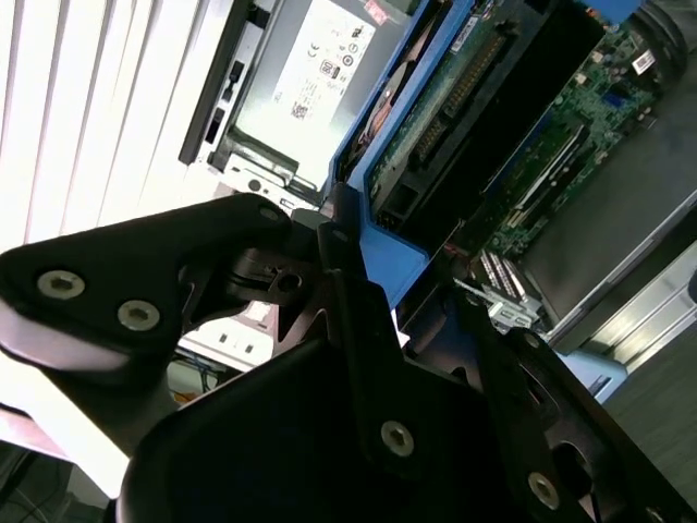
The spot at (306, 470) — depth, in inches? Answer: 2.4 inches, roughly.
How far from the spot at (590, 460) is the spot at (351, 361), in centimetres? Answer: Somewhere around 6.2 centimetres.
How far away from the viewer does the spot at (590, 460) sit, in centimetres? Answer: It's about 9.4 centimetres away.
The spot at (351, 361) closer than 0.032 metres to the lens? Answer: No.
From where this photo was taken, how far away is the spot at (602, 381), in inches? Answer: That's 23.2 inches.
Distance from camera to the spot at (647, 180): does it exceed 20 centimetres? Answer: Yes.
